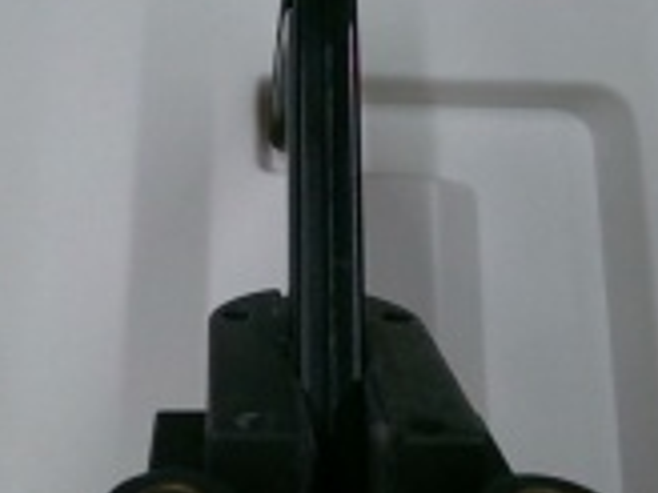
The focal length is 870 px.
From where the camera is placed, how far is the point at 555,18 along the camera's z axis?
0.488 ft

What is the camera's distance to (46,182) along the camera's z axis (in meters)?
0.13

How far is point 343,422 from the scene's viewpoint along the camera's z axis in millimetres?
86

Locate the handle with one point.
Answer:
(322, 98)

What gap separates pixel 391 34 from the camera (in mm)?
144

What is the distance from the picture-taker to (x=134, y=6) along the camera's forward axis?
0.14 m

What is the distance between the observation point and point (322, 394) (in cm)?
8.7
